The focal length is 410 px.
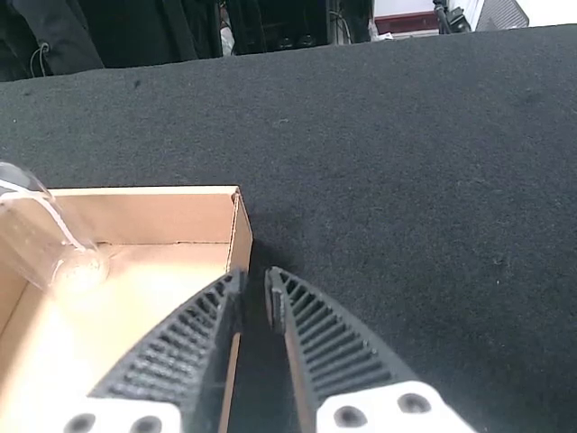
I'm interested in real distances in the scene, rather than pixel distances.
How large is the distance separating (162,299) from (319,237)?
0.108 meters

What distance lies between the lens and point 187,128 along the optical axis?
0.348 metres

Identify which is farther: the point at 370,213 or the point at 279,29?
the point at 279,29

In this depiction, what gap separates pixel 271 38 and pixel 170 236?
1100 mm

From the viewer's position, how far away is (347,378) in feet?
0.294

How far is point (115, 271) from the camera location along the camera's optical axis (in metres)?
0.273

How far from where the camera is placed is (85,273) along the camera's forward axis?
0.877 ft

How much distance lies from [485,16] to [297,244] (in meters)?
0.817

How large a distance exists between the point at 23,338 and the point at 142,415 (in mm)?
228

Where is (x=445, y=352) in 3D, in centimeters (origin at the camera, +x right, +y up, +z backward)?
(8.2, -7.4, -22.3)

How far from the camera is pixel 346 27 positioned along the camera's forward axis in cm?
127.1

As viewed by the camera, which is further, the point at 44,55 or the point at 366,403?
the point at 44,55

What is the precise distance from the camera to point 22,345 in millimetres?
248

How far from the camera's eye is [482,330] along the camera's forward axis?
228mm

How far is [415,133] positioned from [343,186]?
0.250 feet

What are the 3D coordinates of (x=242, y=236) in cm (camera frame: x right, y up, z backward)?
(-3.2, -1.2, -24.6)

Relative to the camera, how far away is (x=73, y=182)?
0.324m

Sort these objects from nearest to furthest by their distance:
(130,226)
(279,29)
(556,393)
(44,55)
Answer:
(556,393)
(130,226)
(44,55)
(279,29)

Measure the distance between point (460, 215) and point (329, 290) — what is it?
10.3cm

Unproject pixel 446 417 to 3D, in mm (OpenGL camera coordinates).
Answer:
(29, -38, -78)

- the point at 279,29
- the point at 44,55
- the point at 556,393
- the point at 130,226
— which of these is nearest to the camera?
the point at 556,393

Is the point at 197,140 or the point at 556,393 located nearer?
the point at 556,393

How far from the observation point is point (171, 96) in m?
0.376
